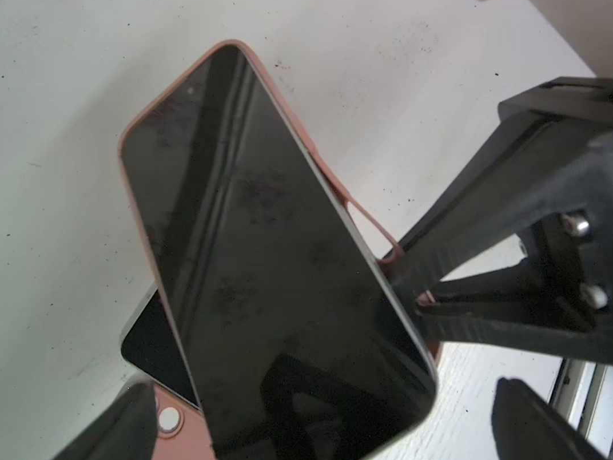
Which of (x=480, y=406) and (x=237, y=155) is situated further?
(x=480, y=406)

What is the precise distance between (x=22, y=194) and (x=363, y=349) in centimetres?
32.8

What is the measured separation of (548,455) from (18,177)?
385mm

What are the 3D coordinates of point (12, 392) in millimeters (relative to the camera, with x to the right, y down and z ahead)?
(-204, 104, 296)

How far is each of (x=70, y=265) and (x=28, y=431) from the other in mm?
105

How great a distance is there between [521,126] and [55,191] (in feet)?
1.13

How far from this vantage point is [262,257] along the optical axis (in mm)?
128

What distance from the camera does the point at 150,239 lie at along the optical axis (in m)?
0.15

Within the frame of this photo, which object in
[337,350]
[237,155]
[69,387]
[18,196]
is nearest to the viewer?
[337,350]

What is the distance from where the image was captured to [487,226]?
4.11 inches

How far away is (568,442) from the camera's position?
0.238ft

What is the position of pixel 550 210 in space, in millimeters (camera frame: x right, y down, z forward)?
(64, -5, 96)

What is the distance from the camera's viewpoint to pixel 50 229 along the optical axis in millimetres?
321

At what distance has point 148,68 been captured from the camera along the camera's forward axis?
35.6 cm

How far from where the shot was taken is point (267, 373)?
0.401 feet

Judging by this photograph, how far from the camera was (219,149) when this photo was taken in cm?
14.4

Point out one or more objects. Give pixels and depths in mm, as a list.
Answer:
- phone [263,273]: 127 mm

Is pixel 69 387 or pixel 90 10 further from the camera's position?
pixel 90 10
